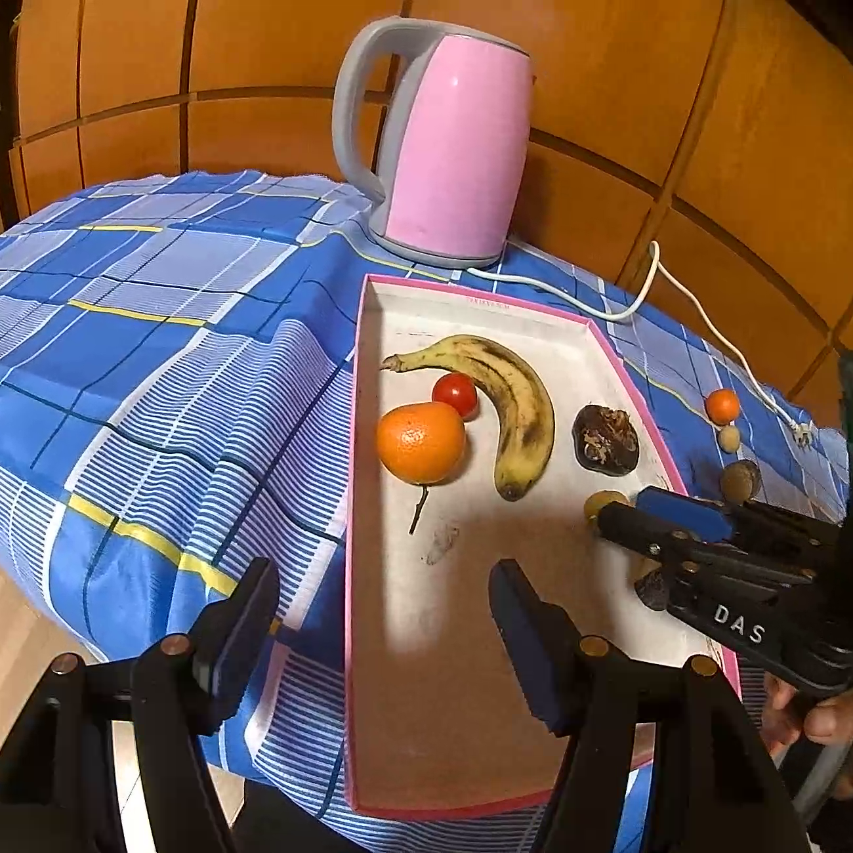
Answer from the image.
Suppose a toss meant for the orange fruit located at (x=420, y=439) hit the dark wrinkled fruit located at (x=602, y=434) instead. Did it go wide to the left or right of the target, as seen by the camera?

right

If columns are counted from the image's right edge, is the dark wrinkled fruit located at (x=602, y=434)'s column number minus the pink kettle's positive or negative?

negative

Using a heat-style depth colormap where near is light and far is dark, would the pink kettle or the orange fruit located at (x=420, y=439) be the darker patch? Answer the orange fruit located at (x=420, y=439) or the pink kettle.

the pink kettle

